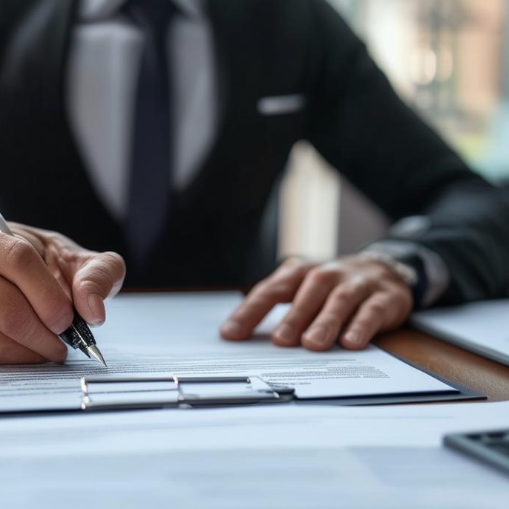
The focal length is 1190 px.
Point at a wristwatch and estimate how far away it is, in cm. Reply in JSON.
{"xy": [392, 266], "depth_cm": 65.0}
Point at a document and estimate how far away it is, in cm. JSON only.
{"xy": [179, 352], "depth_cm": 55.3}
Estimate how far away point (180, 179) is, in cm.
86.0
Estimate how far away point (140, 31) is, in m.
0.85
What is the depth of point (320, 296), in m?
0.60
